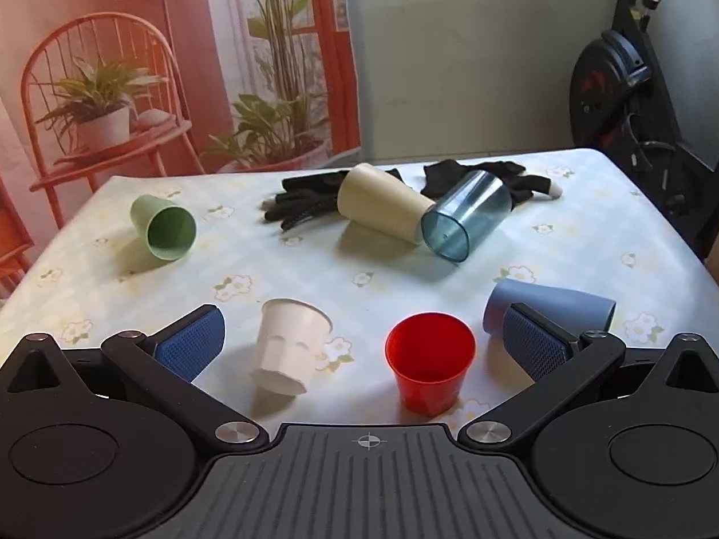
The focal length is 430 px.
How wide is the grey-blue cup at pixel (470, 211), so I know how far to open the claw in mm? Number only.
64
how long is the thing, the grey-blue cup at pixel (470, 211)
Give it in mm. Number only.
112
The beige cup at pixel (375, 198) — how long is it in mm? Number only.
102
Which is the more distant of the beige cup at pixel (375, 198) and the red cup at pixel (429, 351)?
beige cup
The white cup at pixel (292, 335) — how wide is it in reality in mm? Number only.
51
How wide should I open the fingers to get around the beige cup at pixel (375, 198) in mm? Number only.
65
What depth does the camera see the grey-blue cup at pixel (470, 211) at in mm? Number only.
439
